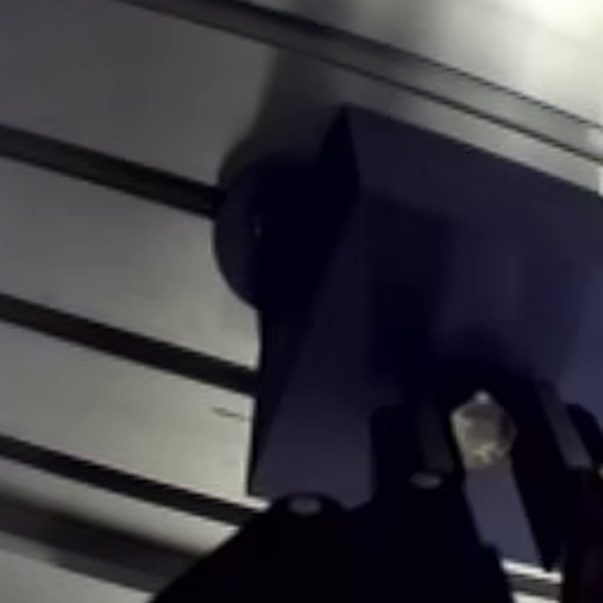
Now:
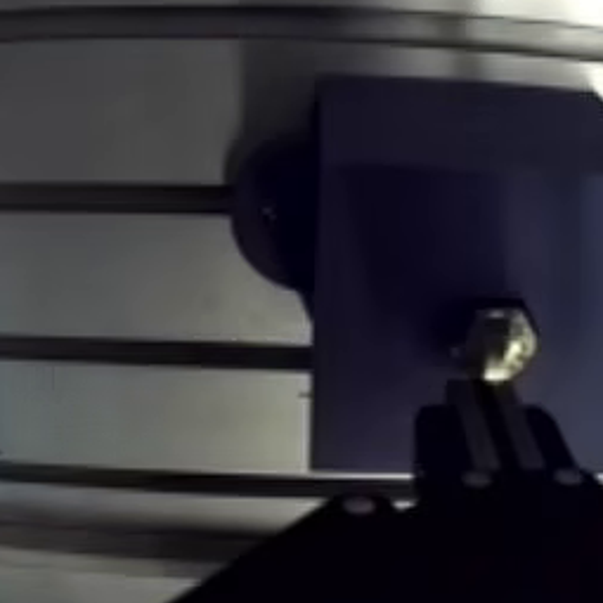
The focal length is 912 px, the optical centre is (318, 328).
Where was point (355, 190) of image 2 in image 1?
[373, 229]
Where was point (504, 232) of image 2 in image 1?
[502, 309]
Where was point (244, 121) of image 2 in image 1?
[248, 126]
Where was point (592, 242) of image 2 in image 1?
[580, 339]
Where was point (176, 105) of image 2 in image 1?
[185, 90]
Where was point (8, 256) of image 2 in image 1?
out of view
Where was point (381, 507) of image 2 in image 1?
on the gripper
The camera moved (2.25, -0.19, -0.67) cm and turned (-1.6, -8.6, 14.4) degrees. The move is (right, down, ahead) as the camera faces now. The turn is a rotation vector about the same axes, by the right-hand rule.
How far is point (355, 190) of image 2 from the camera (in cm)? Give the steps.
In image 1: (373, 229)
Lens distortion: small
Corrected for the turn = (373, 229) rotated by (1.6, 8.6, -14.4) degrees = (481, 173)
Shift in x = 481 - 355 = 126 px
Pixels from centre = 481 - 318 = 163 px
Depth = (focal length * move right - pixels from centre * move ahead) / shift = (912 * 2.25 - 163 * (-0.67)) / 126 = (2052 - (-109.21)) / 126 = 2161.21 / 126 = 17.2 cm
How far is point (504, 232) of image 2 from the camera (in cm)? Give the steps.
In image 1: (502, 309)
Lens distortion: small
Corrected for the turn = (502, 309) rotated by (1.6, 8.6, -14.4) degrees = (635, 218)
Shift in x = 635 - 504 = 131 px
Pixels from centre = 635 - 318 = 317 px
Depth = (focal length * move right - pixels from centre * move ahead) / shift = (912 * 2.25 - 317 * (-0.67)) / 131 = (2052 - (-212.39)) / 131 = 2264.39 / 131 = 17.3 cm
